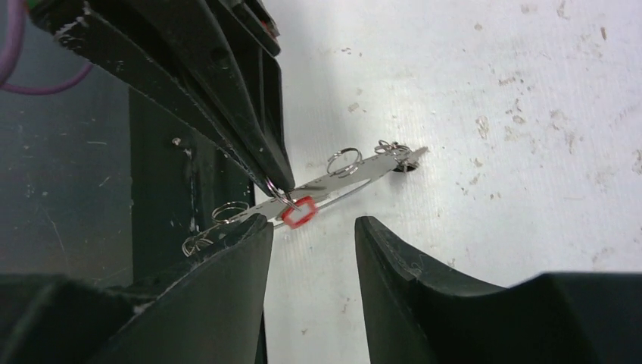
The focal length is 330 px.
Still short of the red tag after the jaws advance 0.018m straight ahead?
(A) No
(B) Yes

(B) Yes

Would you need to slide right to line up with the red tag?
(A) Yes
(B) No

(B) No

